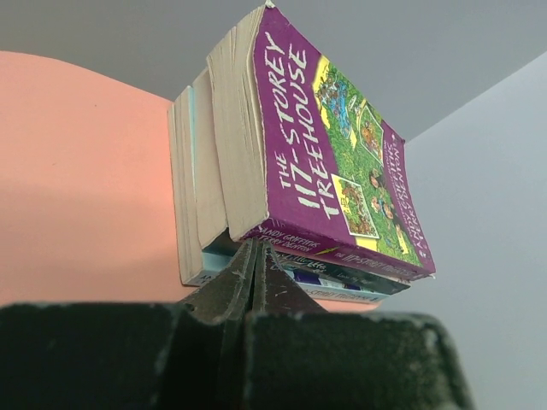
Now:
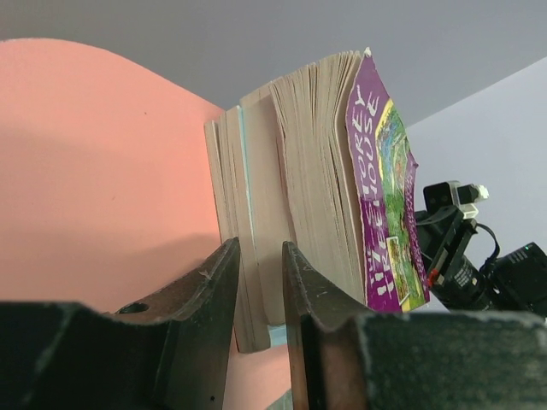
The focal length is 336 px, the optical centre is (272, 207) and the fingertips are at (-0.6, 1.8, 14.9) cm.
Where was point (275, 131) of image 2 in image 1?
[210, 89]
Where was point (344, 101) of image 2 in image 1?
[253, 43]
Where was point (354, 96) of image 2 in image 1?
[263, 40]
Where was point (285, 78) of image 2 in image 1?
[216, 46]
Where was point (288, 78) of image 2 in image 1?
[218, 45]
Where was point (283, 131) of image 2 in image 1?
[213, 85]
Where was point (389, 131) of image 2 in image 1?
[337, 90]
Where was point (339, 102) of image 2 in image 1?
[250, 45]
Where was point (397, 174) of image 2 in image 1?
[365, 138]
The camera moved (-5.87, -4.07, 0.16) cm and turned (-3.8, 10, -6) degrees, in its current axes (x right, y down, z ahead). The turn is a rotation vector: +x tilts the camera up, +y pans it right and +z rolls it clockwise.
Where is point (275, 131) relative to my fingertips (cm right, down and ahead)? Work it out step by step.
Match in image 1: (210, 89)
Lens distortion: small
Corrected for the turn = (210, 89) rotated by (3.8, -10, 6) degrees = (159, 47)
Shift in x = 159 - 275 = -116 px
Pixels from centre = 159 - 272 = -113 px
Depth = (focal length * move right - pixels from centre * move ahead) / shift = (336 * (-5.87) - (-113) * 0.16) / (-116) = (-1972.32 - (-18.08)) / (-116) = -1954.24 / (-116) = 16.8 cm
Right of the camera = (x - centre x) * depth / focal length = (275 - 272) * 16.8 / 336 = 0.2 cm
Down from the camera = (y - centre y) * depth / focal length = (131 - 207) * 16.8 / 336 = -3.8 cm
From the fingertips = (right, down, depth) - fingertips = (0.2, -3.8, 16.8) - (-0.6, 1.8, 14.9) = (0.8, -5.6, 1.9) cm
Is that point where the fingertips would close? no
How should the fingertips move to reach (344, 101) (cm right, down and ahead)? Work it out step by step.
Match in image 1: (253, 43)
Lens distortion: small
Corrected for the turn = (253, 43) rotated by (3.8, -10, 6) degrees = (211, 6)
Shift in x = 211 - 344 = -133 px
Pixels from centre = 211 - 272 = -61 px
Depth = (focal length * move right - pixels from centre * move ahead) / shift = (336 * (-5.87) - (-61) * 0.16) / (-133) = (-1972.32 - (-9.76)) / (-133) = -1962.56 / (-133) = 14.8 cm
Right of the camera = (x - centre x) * depth / focal length = (344 - 272) * 14.8 / 336 = 3.2 cm
Down from the camera = (y - centre y) * depth / focal length = (101 - 207) * 14.8 / 336 = -4.7 cm
From the fingertips = (right, down, depth) - fingertips = (3.2, -4.7, 14.8) - (-0.6, 1.8, 14.9) = (3.8, -6.5, -0.1) cm
Is that point where the fingertips would close? no
